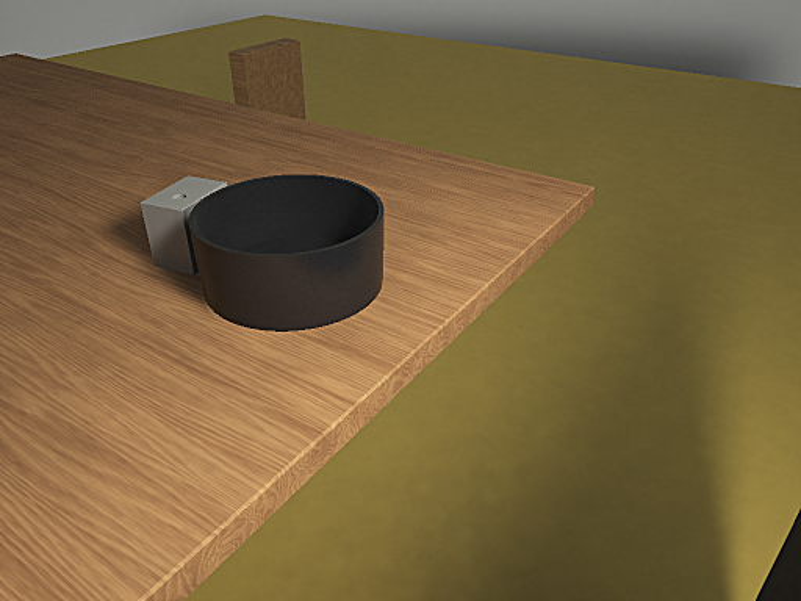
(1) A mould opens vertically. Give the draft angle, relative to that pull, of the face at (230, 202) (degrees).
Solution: 1°.
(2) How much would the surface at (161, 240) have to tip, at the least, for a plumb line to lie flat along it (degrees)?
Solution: 0°.
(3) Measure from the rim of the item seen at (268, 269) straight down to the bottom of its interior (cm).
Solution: 7 centimetres.
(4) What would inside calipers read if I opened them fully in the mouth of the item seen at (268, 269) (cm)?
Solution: 17 centimetres.
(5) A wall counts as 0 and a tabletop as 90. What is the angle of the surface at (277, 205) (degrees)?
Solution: 1°.
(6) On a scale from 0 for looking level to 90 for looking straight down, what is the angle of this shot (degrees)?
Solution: 33°.
